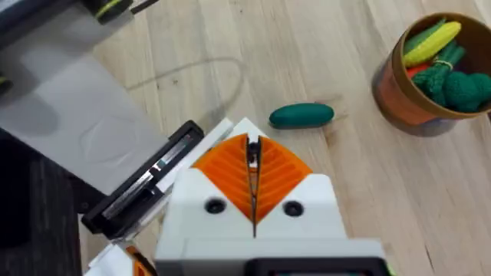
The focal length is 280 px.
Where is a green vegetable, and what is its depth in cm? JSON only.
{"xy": [301, 115], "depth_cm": 39.4}
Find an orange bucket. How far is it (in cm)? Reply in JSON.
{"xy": [398, 96], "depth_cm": 37.0}
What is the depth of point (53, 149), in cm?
15.3
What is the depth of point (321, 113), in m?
0.395
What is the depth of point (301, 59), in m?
0.450
